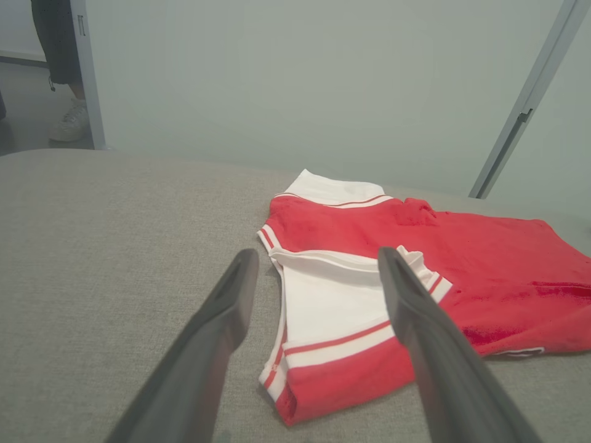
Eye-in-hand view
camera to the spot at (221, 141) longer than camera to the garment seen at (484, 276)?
yep
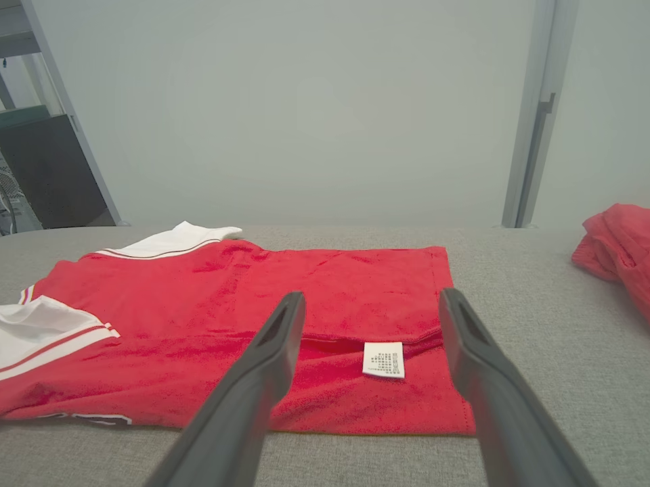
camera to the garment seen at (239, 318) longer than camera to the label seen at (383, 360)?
yep
